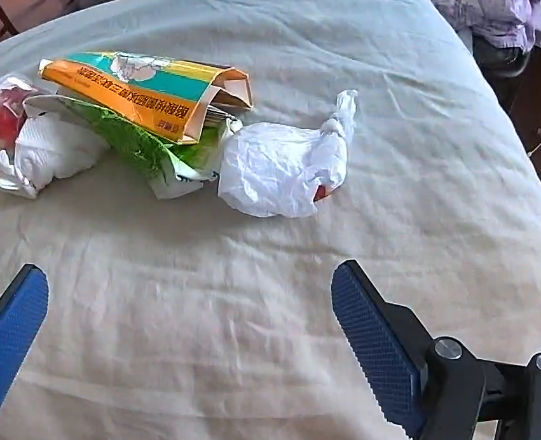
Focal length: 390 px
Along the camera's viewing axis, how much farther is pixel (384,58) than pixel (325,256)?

By about 4.8 centimetres.

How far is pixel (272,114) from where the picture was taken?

20.7 centimetres.

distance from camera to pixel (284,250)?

Around 16.9 centimetres.

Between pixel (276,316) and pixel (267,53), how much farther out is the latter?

7.5 centimetres farther.

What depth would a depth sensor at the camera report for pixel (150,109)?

17.3 centimetres, roughly.

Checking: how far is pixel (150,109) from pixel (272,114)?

Just about 6.7 centimetres.

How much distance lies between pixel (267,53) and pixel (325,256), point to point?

My estimate is 13.7 centimetres.

